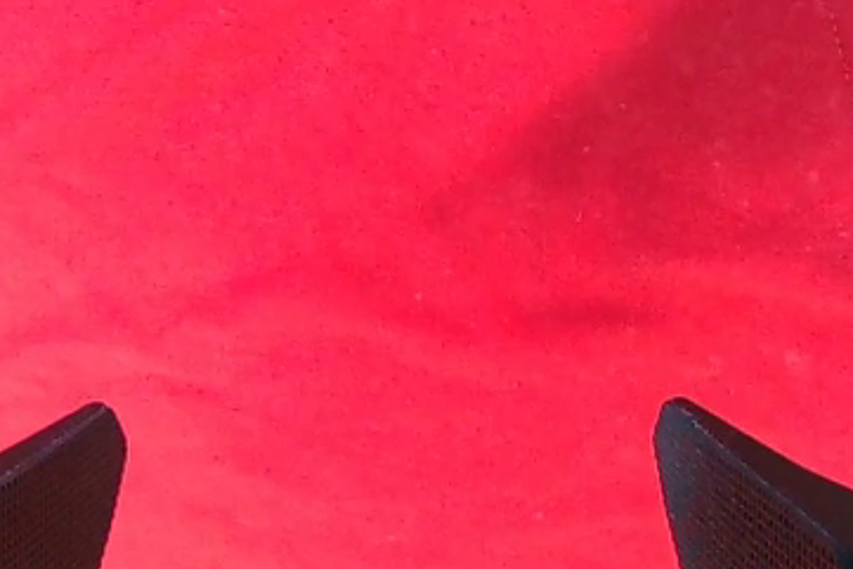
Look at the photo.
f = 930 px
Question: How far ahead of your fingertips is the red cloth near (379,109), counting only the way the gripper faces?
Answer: 84 mm ahead.

